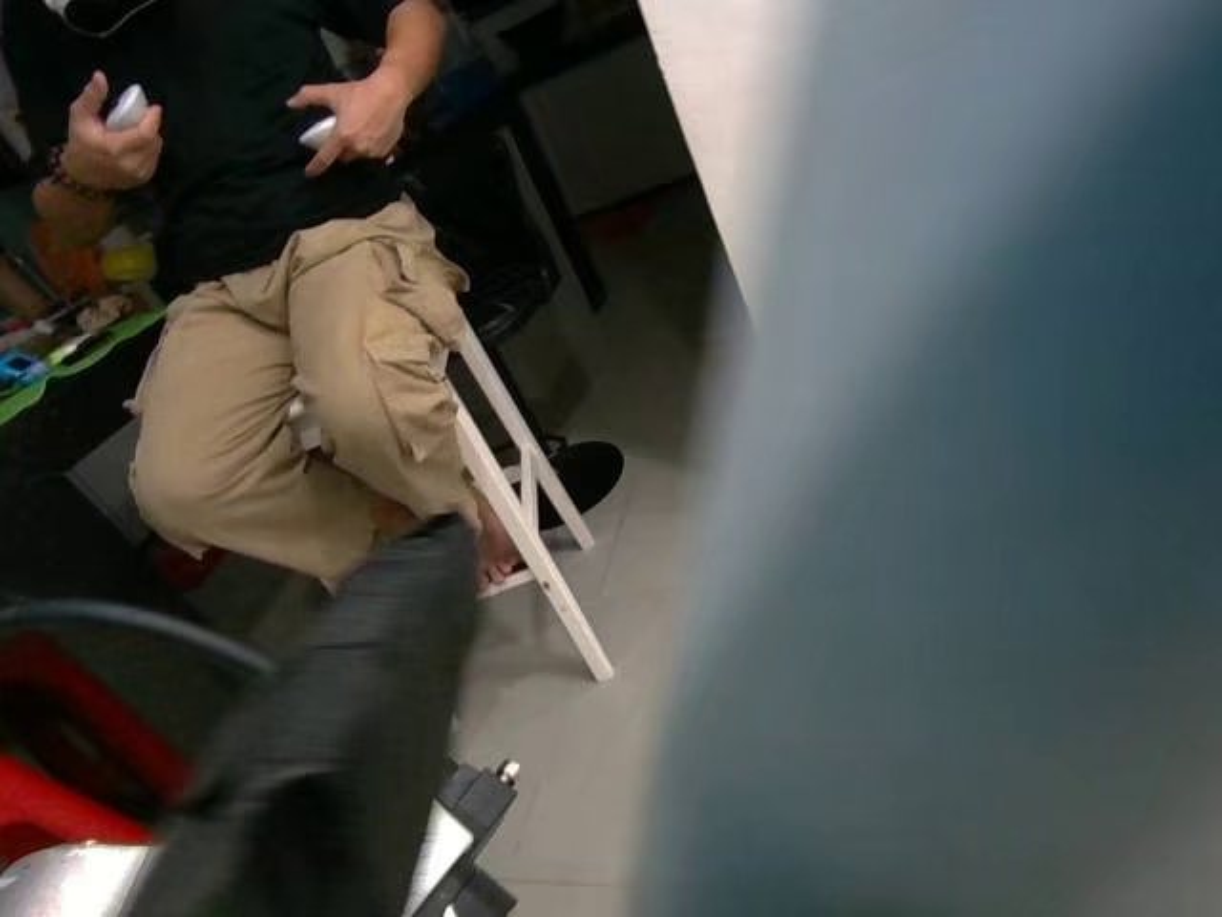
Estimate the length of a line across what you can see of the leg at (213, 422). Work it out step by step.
Real span ≈ 36.4 cm
Opposite edges: (166, 333), (288, 566)
Apparent span = √((288 - 166)² + (566 - 333)²) = 263 px
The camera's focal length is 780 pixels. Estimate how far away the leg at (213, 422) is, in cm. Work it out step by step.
Depth = focal length × real span / apparent span = 780 × 36.4 / 263 = 108.0 cm
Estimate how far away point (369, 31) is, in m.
1.149
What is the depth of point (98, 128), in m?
0.977
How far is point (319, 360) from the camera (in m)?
0.949
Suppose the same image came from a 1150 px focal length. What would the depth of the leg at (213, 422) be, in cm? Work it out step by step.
Depth = focal length × real span / apparent span = 1150 × 36.4 / 263 = 159.2 cm
